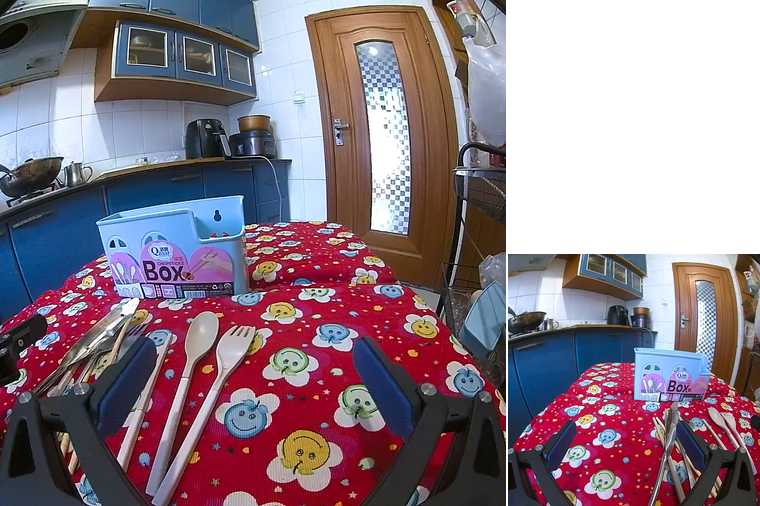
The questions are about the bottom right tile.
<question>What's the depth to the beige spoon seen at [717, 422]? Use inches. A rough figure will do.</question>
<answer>Roughly 7 in</answer>
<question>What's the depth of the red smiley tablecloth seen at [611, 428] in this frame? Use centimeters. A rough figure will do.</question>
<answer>Roughly 18 cm</answer>
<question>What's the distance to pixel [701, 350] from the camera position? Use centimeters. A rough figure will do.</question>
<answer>Roughly 136 cm</answer>
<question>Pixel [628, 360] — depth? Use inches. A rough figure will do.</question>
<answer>Roughly 47 in</answer>
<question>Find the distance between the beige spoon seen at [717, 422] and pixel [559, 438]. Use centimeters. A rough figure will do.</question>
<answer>Roughly 24 cm</answer>
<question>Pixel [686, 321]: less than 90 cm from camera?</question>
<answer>Nope</answer>
